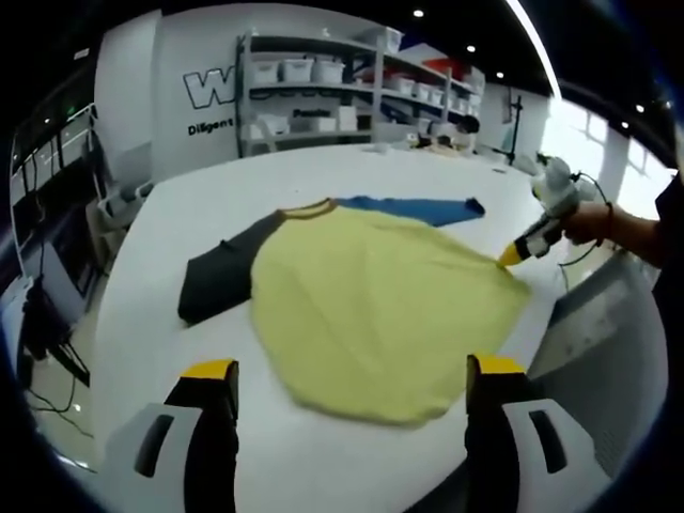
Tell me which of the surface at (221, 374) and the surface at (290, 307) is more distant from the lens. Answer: The surface at (290, 307)
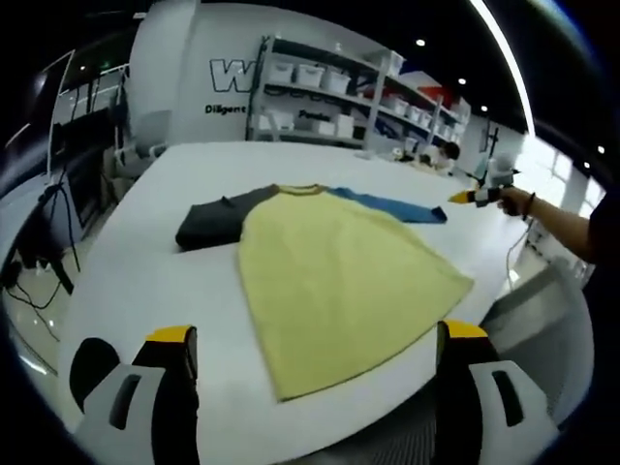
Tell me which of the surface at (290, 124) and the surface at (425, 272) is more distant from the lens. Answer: The surface at (290, 124)
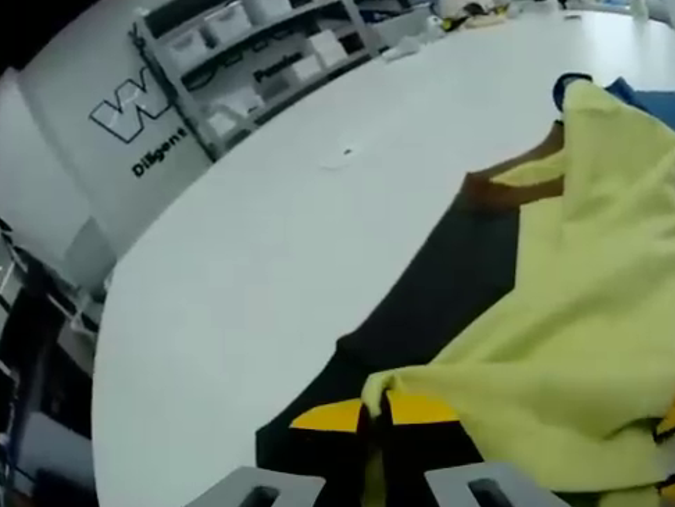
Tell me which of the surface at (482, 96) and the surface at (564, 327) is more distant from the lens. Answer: The surface at (482, 96)
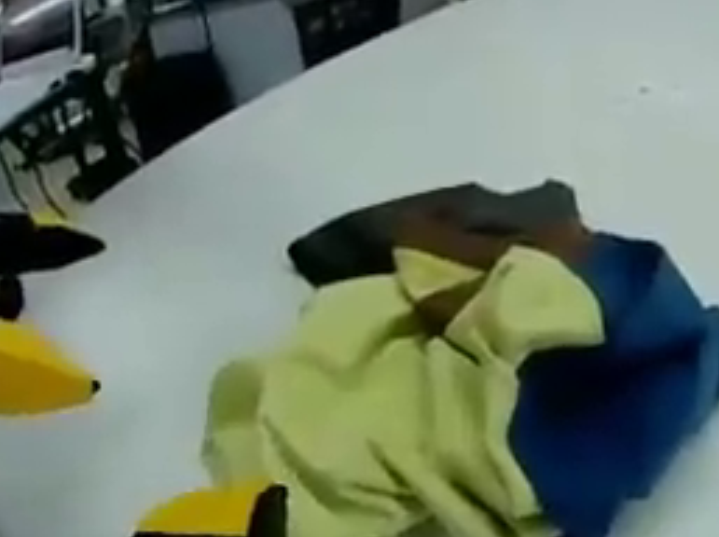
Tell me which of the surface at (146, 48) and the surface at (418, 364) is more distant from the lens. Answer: The surface at (146, 48)
